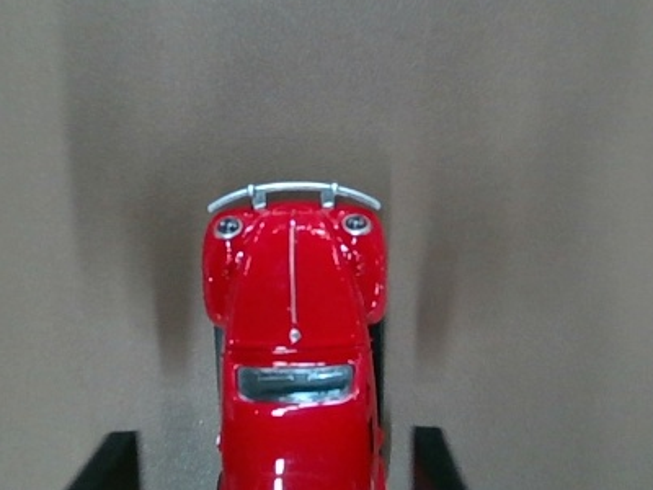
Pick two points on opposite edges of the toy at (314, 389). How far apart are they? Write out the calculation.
Physical size ≈ 3.7 cm
Edges: (219, 389), (381, 389)
Size in pixels = 381 - 219 = 162 px
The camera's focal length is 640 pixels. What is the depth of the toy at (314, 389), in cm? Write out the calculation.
Depth = focal length · physical size / size in pixels = 640 · 3.7 / 162 = 14.6 cm
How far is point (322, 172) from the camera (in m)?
0.17
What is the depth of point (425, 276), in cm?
17.0
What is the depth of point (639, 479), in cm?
18.2
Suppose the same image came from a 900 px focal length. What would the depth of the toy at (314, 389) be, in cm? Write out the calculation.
Depth = focal length · physical size / size in pixels = 900 · 3.7 / 162 = 20.6 cm
